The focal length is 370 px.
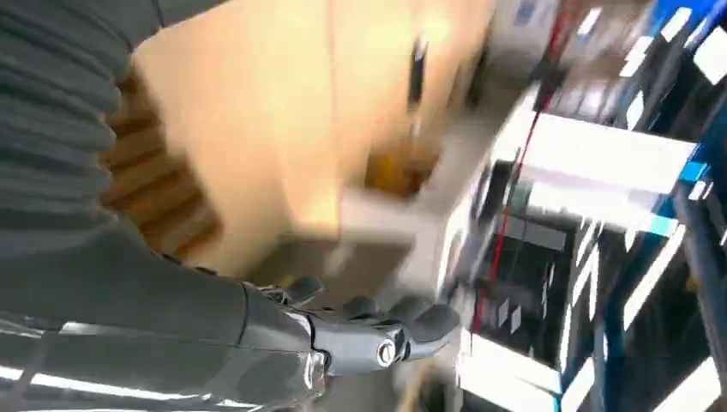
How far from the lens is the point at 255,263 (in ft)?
2.10

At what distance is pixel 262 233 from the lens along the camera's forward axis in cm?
64.1

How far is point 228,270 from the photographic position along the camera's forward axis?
1.934 ft
